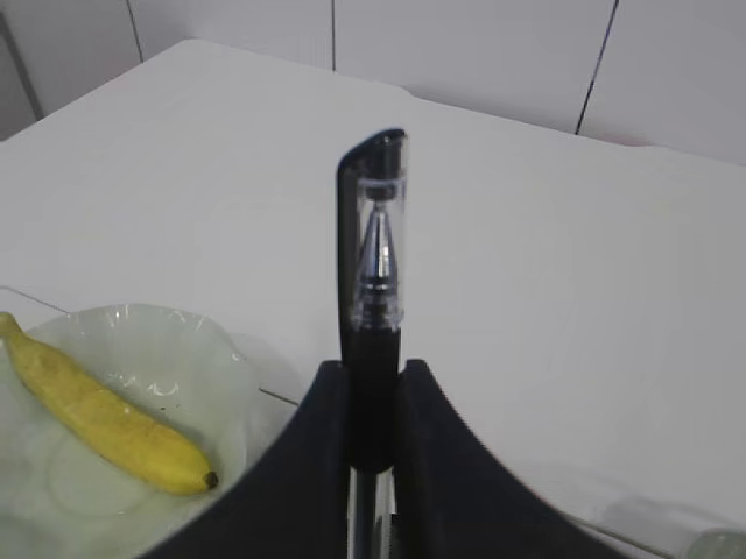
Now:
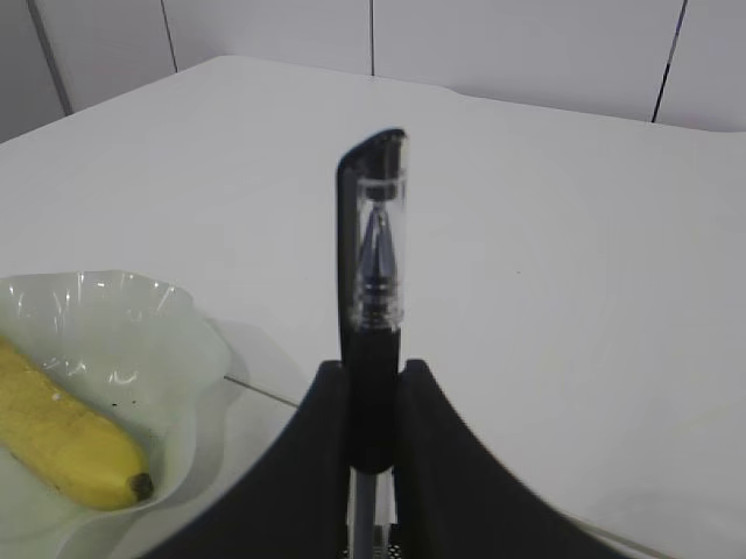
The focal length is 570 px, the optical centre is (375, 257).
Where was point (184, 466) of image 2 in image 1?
[239, 464]
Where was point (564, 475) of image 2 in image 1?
hidden
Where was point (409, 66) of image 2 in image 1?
[369, 65]
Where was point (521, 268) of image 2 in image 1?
[465, 281]
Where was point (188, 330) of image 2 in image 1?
[219, 355]
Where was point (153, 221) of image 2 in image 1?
[157, 236]
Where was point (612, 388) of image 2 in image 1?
[527, 384]
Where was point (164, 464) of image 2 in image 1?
[219, 459]
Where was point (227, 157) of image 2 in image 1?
[212, 165]
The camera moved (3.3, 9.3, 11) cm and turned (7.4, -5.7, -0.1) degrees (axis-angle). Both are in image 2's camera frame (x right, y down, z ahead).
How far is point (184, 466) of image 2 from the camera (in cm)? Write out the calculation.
In image 1: (239, 464)
Lens distortion: small
With the camera's turn undone = (239, 464) rotated by (-7.4, 5.7, 0.1) degrees = (291, 547)
Disparity in x = 291 - 184 = 107 px
Pixels from centre = 291 - 375 = -84 px
Depth = (focal length * move right - pixels from centre * move ahead) / disparity = (570 * 3.3 - (-84) * 11) / 107 = (1881 - (-924)) / 107 = 2805 / 107 = 26.2 cm
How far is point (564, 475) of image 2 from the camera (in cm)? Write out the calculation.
In image 1: hidden, so can't triangulate
Estimated depth ≈ 31.0 cm
